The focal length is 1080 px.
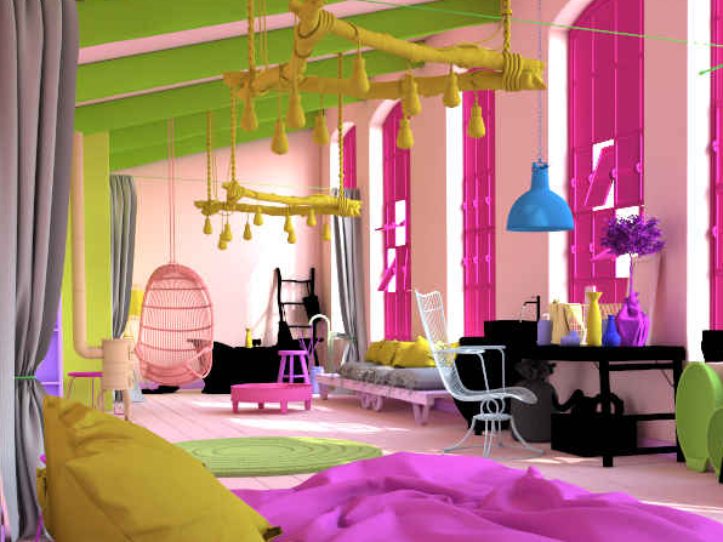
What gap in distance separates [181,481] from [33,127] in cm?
335

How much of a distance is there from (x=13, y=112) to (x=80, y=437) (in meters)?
3.13

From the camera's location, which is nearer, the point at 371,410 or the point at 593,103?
the point at 593,103

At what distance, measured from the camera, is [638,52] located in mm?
8473

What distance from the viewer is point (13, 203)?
528 cm

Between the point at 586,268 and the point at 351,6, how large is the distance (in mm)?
3024

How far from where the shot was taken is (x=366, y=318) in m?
14.2

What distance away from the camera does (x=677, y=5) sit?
25.0 feet

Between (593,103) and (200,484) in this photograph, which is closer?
(200,484)

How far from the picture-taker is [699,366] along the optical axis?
22.9 feet

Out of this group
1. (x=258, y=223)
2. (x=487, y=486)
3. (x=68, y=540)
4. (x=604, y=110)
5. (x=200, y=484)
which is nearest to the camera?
(x=68, y=540)

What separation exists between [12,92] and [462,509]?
10.5ft

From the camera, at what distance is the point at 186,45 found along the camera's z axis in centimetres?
940

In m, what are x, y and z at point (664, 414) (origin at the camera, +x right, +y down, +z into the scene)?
(2.10, 0.99, 7.31)

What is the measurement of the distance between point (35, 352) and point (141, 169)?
1043 centimetres

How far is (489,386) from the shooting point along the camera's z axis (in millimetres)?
9356

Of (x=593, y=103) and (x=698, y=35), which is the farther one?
(x=593, y=103)

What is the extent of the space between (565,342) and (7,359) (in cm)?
422

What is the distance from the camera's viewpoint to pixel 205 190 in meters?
15.7

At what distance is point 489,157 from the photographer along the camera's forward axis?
11111mm

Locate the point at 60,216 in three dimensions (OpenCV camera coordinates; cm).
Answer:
(-147, -26, 543)

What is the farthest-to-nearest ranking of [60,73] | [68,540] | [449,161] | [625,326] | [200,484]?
[449,161]
[625,326]
[60,73]
[200,484]
[68,540]

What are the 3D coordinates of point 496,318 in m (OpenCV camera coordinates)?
(1.31, 0.46, 10.38)
